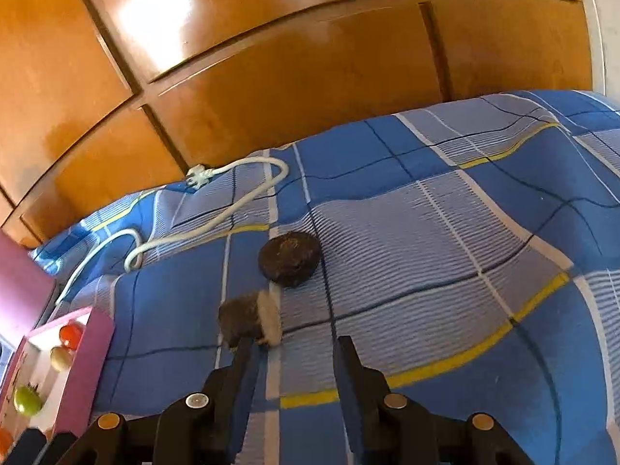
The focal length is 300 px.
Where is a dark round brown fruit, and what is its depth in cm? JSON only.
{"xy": [289, 257], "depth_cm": 19.4}
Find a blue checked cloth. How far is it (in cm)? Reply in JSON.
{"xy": [504, 261], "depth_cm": 14.4}
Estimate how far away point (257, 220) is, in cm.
26.4
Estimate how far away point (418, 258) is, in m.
0.174
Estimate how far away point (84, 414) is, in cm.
16.4
